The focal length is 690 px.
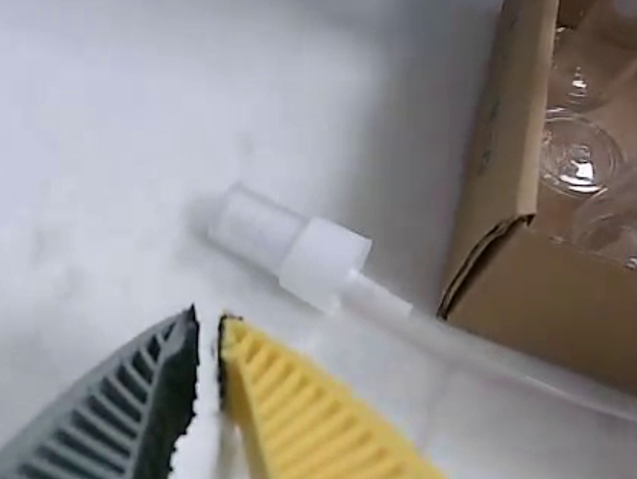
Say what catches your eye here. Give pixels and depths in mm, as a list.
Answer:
- box (523,243): 167 mm

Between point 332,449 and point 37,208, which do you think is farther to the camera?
point 37,208

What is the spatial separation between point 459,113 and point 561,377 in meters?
0.105

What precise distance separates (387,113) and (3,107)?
13.3 cm

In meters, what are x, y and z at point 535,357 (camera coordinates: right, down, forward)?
(0.061, 0.033, 0.202)

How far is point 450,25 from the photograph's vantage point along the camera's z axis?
293mm

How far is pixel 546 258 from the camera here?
0.555 feet

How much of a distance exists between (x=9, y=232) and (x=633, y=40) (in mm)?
253

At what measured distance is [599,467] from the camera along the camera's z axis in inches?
7.34

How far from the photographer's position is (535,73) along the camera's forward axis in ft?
0.652

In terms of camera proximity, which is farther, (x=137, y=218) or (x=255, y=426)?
(x=137, y=218)

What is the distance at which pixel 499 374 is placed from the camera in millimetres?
197

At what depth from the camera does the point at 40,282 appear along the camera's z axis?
7.26 inches

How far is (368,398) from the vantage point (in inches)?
7.26

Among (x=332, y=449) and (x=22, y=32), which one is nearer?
(x=332, y=449)

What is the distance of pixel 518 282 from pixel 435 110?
9.9 cm

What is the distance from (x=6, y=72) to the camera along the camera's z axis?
0.229 meters

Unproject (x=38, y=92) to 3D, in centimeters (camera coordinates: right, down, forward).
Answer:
(-9.5, -5.0, 22.7)
